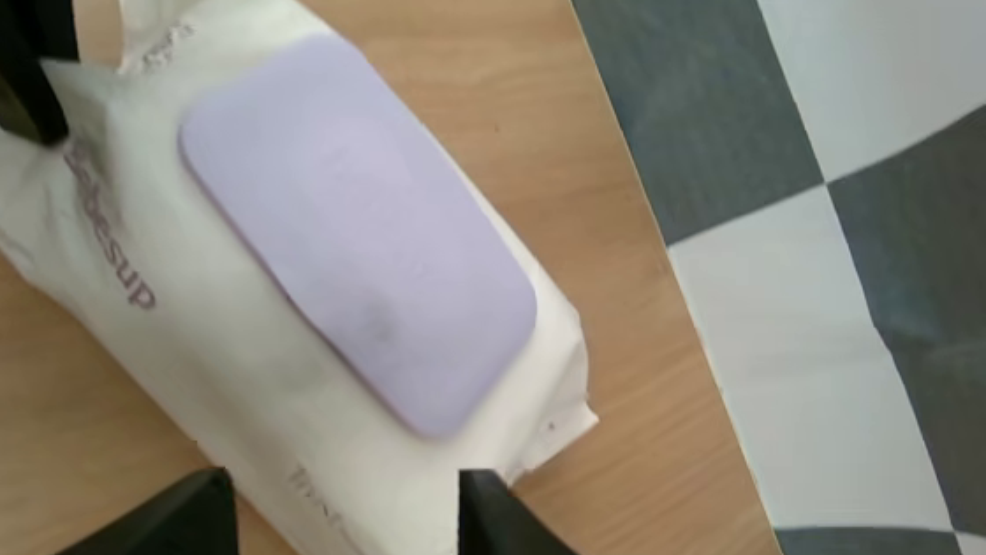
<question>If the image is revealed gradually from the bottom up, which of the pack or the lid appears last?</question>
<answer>The lid.</answer>
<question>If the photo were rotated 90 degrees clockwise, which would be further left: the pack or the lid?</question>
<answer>The pack.</answer>
